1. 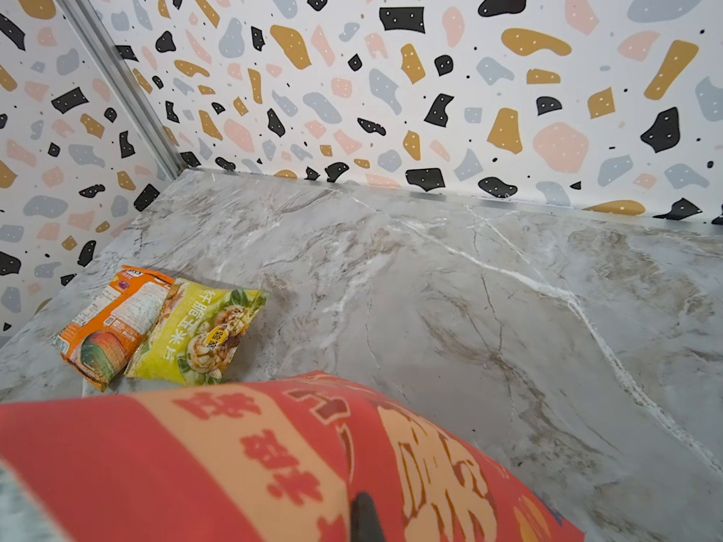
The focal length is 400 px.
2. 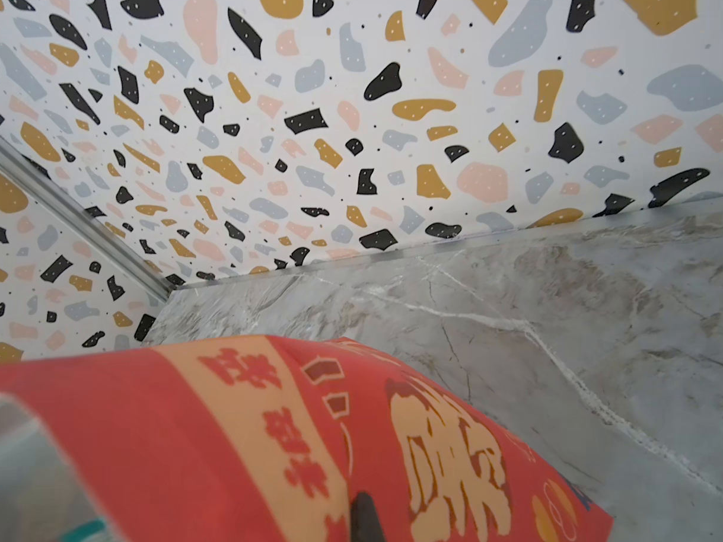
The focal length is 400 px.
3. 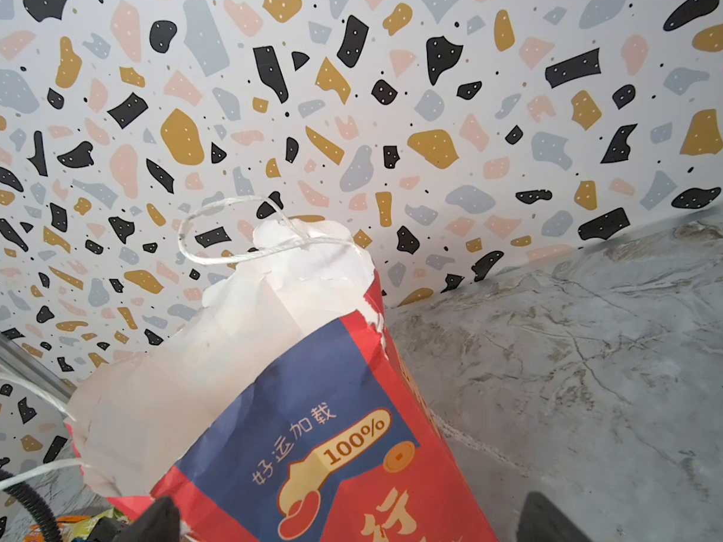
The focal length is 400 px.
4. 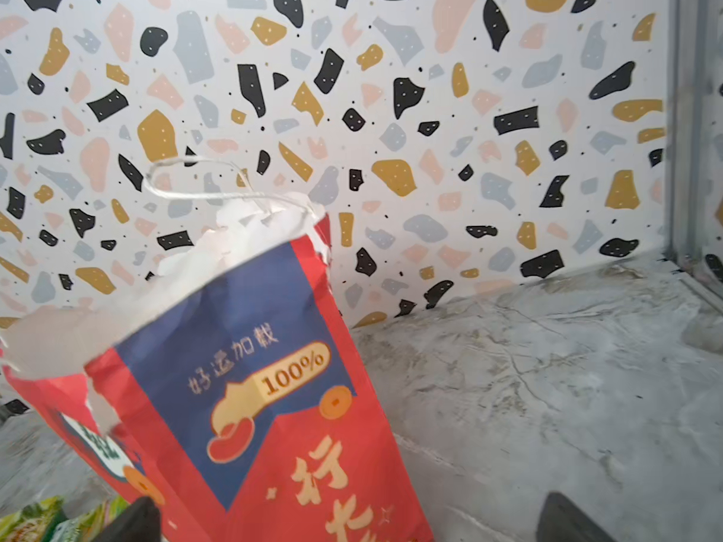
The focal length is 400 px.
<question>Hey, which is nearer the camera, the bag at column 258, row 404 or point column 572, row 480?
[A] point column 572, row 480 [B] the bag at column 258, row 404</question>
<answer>B</answer>
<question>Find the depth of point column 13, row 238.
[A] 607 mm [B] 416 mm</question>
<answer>A</answer>
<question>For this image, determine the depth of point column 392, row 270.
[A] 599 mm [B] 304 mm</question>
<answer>A</answer>
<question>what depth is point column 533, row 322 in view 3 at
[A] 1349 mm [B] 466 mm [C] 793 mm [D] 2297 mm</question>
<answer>B</answer>
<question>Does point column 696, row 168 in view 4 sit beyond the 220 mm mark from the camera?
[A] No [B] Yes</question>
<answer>B</answer>
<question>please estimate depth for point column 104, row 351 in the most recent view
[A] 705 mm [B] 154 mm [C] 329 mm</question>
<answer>B</answer>
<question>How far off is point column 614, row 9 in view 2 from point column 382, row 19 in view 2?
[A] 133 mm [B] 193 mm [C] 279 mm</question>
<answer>B</answer>
